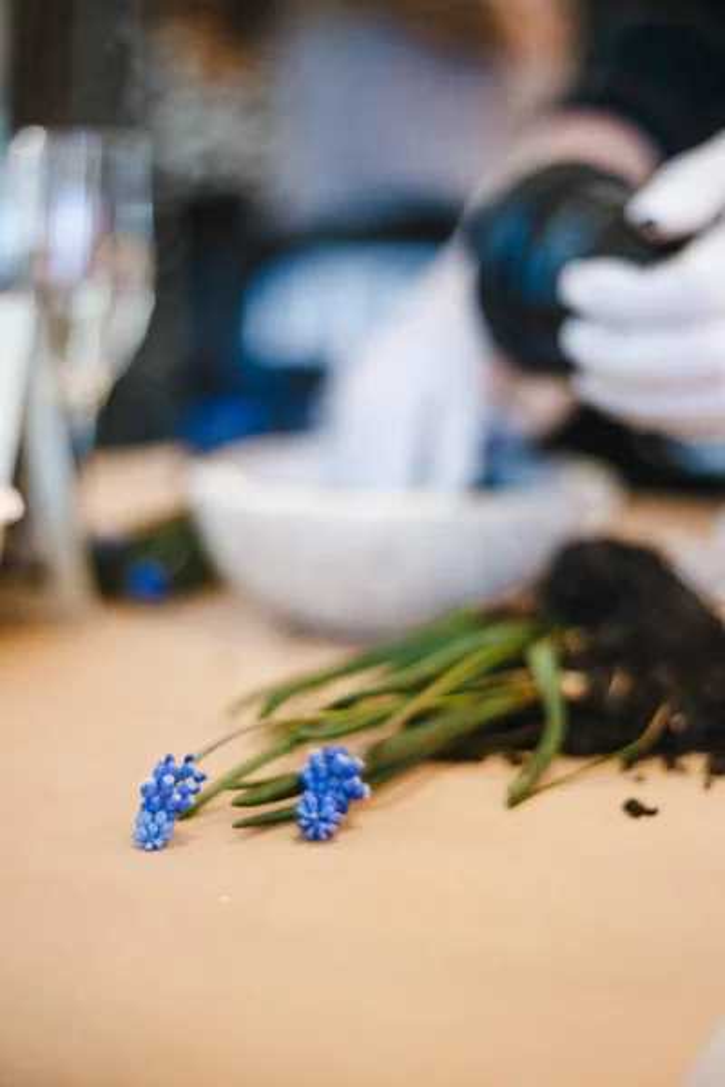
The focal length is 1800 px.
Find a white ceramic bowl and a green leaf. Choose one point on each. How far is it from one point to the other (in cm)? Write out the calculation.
White ceramic bowl: pixel (379, 537), depth ≈ 70.8 cm
Green leaf: pixel (377, 658), depth ≈ 66.3 cm
Offset in the image plane ≈ 4.5 cm
Depth offset = 70.8 − 66.3 = 4.5 cm
Total distance = √(offset in the image plane² + depth offset²) = √(4.5² + 4.5²) = 6.4 cm
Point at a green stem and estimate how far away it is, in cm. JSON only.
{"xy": [550, 725], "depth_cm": 60.7}
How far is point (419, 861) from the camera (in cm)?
54.4
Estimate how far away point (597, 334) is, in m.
0.703
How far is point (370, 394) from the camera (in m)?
0.823
